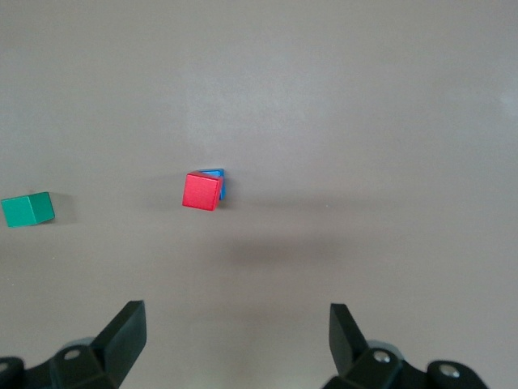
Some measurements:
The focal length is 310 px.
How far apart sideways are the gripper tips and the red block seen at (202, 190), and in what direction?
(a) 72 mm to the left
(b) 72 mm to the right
(a) 72 mm to the left
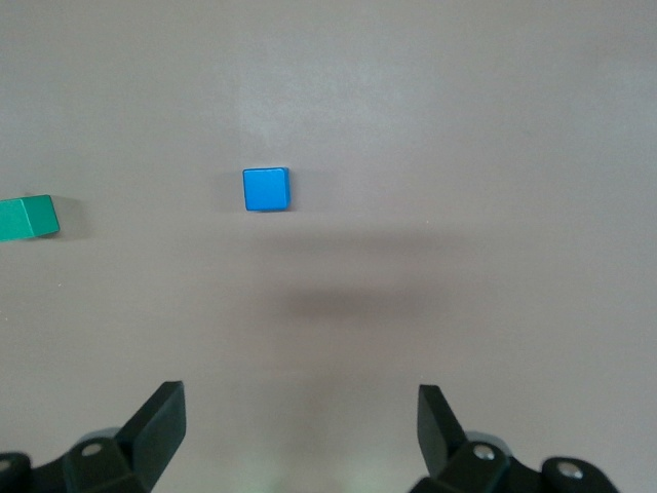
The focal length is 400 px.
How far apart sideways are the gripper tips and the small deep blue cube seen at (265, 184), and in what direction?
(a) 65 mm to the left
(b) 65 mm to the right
(a) 65 mm to the left
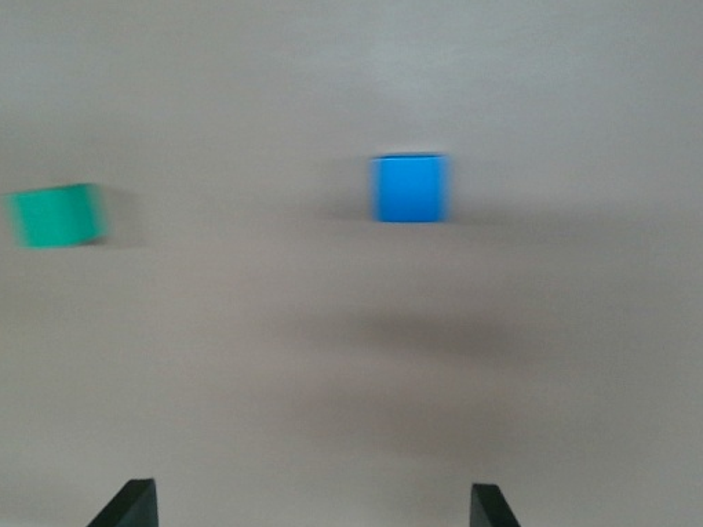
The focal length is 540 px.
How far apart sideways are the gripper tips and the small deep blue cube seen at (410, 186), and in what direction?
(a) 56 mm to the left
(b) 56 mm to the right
(b) 56 mm to the right
